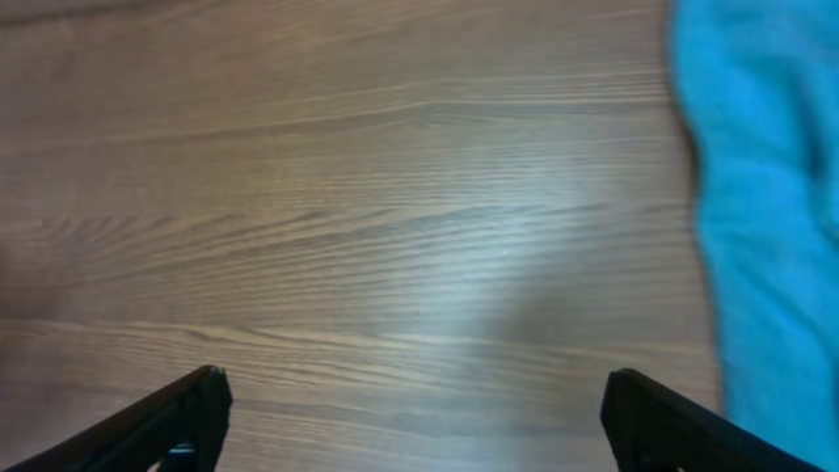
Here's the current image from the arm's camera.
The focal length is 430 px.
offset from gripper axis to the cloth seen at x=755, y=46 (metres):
right by 0.255, then up by 0.068
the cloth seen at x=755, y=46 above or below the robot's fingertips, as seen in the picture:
above
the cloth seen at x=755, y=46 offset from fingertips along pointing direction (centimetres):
27.9
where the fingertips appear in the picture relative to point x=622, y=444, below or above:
above
